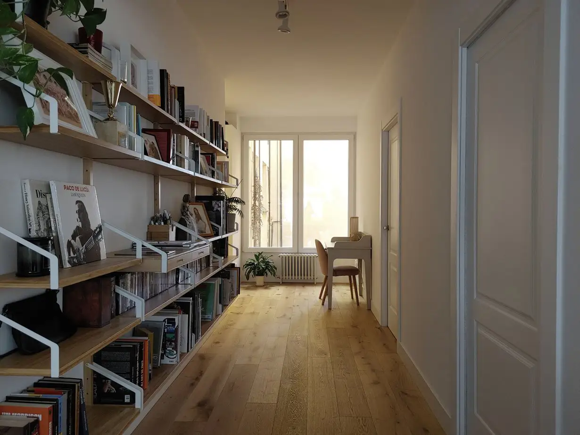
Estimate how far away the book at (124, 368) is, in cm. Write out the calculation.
Endpoints: (117, 342), (117, 404)
Real size ≈ 32.7 cm
Size in pixels = 404 - 342 = 62 px
Focal length ≈ 420 px
Depth = focal length · real size / size in pixels = 420 · 32.7 / 62 = 221.5 cm
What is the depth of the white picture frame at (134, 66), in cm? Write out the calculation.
Endpoints: (123, 42), (146, 97)
Real size ≈ 34.0 cm
Size in pixels = √((146 - 123)² + (97 - 42)²) = 60 px
Depth = focal length · real size / size in pixels = 420 · 34.0 / 60 = 238.0 cm
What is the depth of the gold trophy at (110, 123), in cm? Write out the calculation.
Endpoints: (109, 80), (111, 143)
Real size ≈ 28.3 cm
Size in pixels = √((111 - 109)² + (143 - 80)²) = 63 px
Depth = focal length · real size / size in pixels = 420 · 28.3 / 63 = 188.7 cm
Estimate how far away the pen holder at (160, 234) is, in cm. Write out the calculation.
Endpoints: (146, 233), (175, 233)
Real size ≈ 19.1 cm
Size in pixels = 175 - 146 = 29 px
Depth = focal length · real size / size in pixels = 420 · 19.1 / 29 = 276.6 cm
